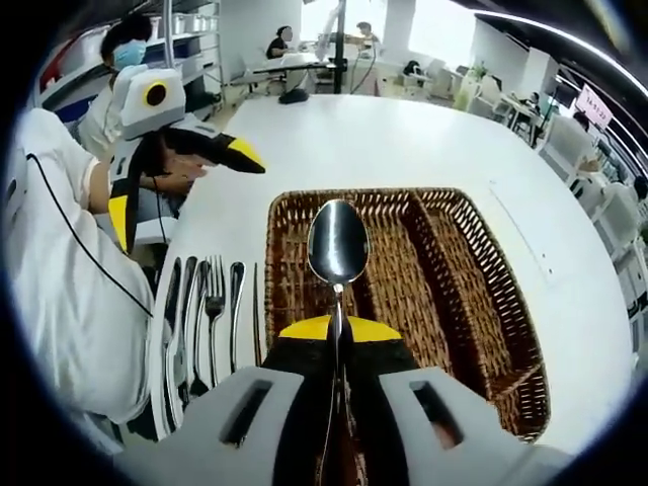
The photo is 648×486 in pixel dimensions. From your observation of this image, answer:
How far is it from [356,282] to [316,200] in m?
0.100

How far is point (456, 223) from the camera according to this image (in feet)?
0.874

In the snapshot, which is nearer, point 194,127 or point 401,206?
point 194,127

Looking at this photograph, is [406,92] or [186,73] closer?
[186,73]

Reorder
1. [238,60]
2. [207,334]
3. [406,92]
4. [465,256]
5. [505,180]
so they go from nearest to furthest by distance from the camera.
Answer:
[207,334] < [465,256] < [505,180] < [238,60] < [406,92]

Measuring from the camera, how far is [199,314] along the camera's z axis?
0.591ft

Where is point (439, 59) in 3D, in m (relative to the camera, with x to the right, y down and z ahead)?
(2.006, -3.213, 2.753)

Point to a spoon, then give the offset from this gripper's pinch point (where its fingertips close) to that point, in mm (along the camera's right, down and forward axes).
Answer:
(337, 243), offset (-9, -44, 27)

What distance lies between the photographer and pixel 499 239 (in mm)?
270

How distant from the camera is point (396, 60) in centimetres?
290.5

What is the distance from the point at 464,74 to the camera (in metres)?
2.628

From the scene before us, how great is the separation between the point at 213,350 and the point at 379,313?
16.8 centimetres

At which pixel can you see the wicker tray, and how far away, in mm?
(486, 303), 197 mm

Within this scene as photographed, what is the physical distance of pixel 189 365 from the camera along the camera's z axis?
144 mm

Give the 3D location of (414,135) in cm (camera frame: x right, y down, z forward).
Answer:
(19.4, -22.5, 46.0)

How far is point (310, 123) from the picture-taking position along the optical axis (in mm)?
461

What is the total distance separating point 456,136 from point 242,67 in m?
3.334

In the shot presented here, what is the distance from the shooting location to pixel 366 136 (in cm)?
43.2

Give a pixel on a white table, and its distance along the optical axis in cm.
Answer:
(406, 132), 46.6 cm

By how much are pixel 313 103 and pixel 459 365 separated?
672 millimetres
